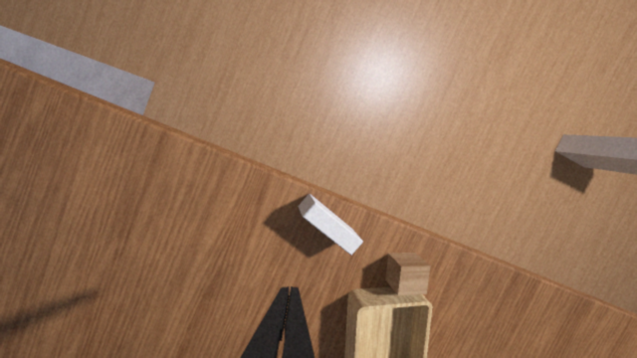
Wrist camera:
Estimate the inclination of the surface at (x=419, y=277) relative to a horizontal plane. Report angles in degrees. 0
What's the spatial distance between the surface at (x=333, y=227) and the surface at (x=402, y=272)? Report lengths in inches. 3
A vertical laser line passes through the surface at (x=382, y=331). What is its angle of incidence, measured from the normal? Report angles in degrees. 0
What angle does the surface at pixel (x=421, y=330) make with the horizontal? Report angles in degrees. 88
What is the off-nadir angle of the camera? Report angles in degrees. 15
